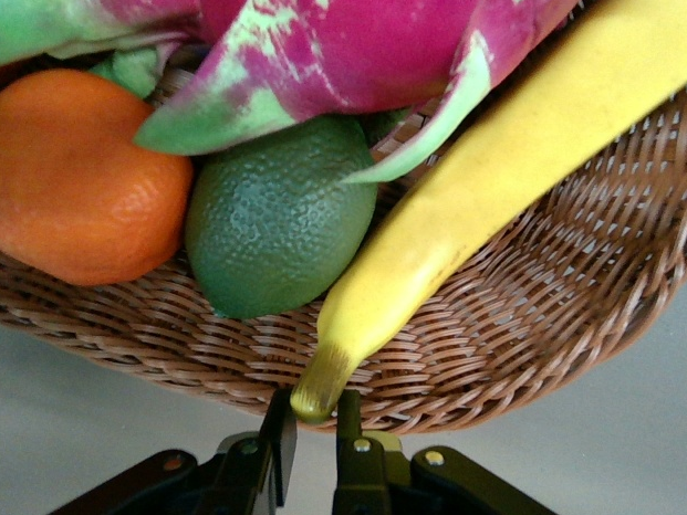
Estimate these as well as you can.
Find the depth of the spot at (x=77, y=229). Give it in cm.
around 12.9 cm

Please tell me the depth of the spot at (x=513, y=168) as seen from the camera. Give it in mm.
around 141 mm

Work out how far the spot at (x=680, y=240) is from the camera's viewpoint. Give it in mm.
around 141 mm

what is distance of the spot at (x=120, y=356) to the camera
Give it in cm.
around 17.7 cm

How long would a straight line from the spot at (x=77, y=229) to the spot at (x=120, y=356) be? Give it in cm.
around 7.0 cm

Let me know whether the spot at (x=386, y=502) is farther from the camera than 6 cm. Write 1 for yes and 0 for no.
1

